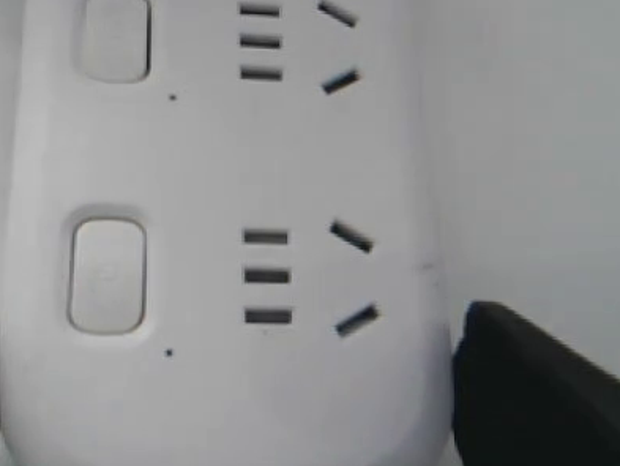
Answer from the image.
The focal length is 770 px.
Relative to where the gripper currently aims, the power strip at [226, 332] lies 1 mm to the left and 10 mm up.
